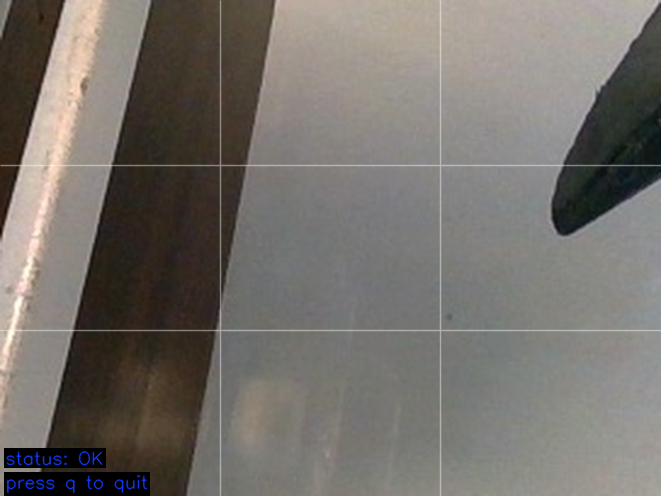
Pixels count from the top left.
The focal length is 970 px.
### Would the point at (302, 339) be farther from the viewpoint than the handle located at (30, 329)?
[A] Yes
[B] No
[A] Yes

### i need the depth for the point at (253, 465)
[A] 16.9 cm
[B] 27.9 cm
[B] 27.9 cm

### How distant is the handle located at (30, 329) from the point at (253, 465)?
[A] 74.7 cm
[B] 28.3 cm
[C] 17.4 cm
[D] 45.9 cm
[C] 17.4 cm

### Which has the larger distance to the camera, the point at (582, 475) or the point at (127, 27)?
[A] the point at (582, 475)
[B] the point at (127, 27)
[A] the point at (582, 475)

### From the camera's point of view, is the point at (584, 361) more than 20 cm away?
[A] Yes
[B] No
[A] Yes

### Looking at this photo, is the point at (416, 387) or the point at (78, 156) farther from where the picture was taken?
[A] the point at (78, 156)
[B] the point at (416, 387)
[B] the point at (416, 387)

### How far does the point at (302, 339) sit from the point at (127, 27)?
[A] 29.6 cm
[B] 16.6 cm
[B] 16.6 cm

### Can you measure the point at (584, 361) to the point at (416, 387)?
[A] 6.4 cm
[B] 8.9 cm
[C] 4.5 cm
[C] 4.5 cm

